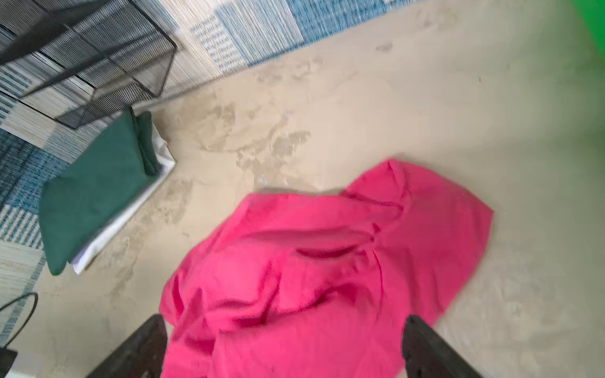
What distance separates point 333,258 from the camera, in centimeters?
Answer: 24.1
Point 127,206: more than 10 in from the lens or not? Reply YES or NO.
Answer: YES
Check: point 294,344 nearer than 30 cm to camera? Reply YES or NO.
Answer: YES
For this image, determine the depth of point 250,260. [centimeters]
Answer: 26.1
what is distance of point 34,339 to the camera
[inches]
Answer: 18.4
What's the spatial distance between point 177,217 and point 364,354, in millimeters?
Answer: 337
